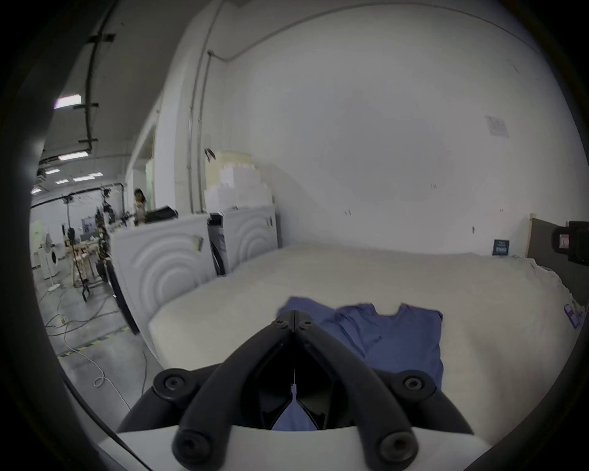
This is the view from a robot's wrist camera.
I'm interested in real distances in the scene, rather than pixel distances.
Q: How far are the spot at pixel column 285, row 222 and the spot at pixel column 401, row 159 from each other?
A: Approximately 1.099 meters
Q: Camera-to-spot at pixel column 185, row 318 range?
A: Approximately 0.503 meters
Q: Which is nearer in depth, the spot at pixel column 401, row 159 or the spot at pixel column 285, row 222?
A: The spot at pixel column 401, row 159
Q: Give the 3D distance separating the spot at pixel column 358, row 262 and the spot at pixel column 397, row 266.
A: Approximately 0.218 meters
